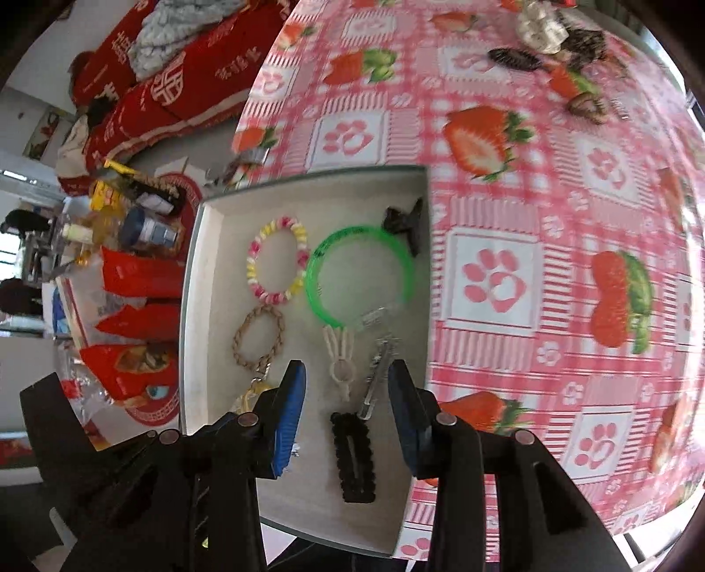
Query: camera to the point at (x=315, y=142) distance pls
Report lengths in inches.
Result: About 9.0 inches
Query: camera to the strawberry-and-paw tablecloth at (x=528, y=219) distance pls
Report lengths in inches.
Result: About 6.4 inches
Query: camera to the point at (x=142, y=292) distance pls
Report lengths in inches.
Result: About 15.7 inches
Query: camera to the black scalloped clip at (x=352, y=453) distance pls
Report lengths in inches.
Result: About 7.1 inches
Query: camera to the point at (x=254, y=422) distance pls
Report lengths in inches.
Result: About 3.0 inches
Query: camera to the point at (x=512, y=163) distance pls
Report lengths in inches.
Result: About 6.6 inches
